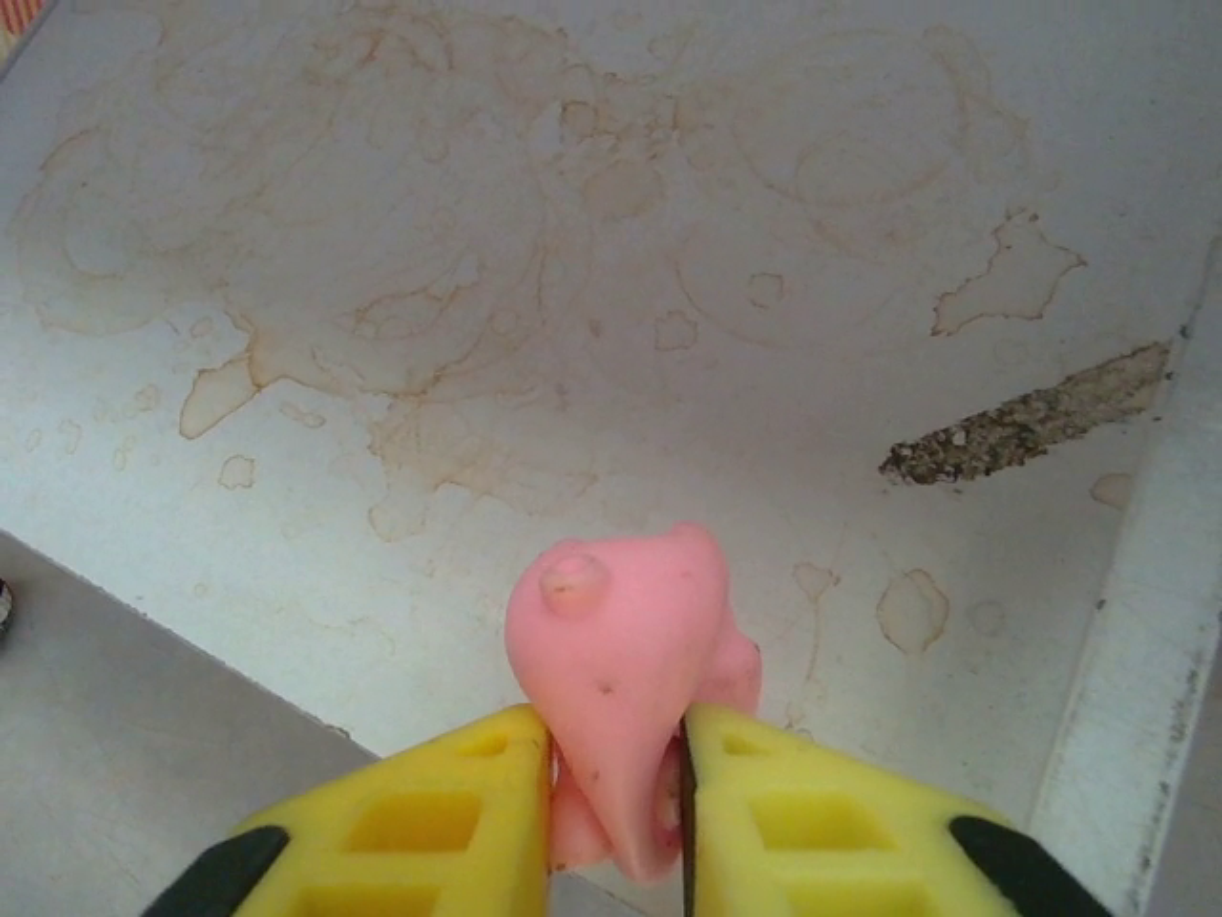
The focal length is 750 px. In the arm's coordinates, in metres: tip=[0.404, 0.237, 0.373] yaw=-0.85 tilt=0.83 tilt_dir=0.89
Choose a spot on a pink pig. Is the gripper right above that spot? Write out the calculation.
Pink pig: at (621, 698)
Spot straight below the gripper: (614, 744)
Offset right in the picture ≈ 0.004 m
Offset up in the picture ≈ 0.005 m
Picture right, in the arm's axes = (cos(yaw), sin(yaw)) = (cos(-0.85), sin(-0.85)) = (0.660, -0.751)
Picture up, in the arm's axes = (-sin(yaw), cos(yaw)) = (0.751, 0.660)
Move = offset right × picture right + offset up × picture up = 0.004 × (0.660, -0.751) + 0.005 × (0.751, 0.660) = (0.006, 0.000) m
Target = tip + move = (0.404, 0.237) + (0.006, 0.000) = (0.410, 0.237) m
Length of the move = √(0.006² + 0.000²) = 0.006 m
Lined up (within 0.02 m)? 0.006 < 0.02, so yes
